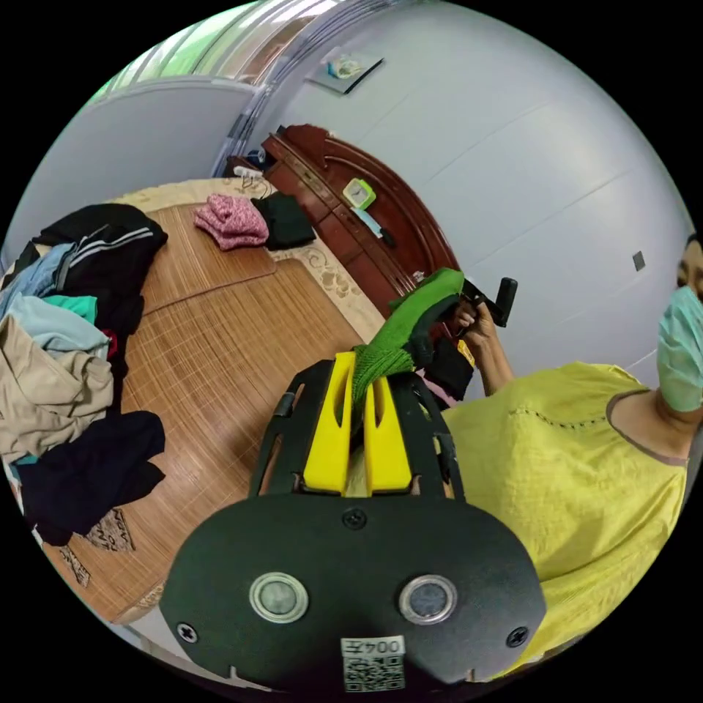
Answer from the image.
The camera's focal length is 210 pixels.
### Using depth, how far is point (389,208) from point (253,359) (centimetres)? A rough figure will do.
About 115cm

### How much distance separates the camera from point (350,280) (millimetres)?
About 1174mm

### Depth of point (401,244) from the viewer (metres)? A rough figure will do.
About 1.13m

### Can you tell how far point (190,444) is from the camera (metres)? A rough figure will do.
About 0.45m

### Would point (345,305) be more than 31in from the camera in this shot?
Yes

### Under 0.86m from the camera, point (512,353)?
No

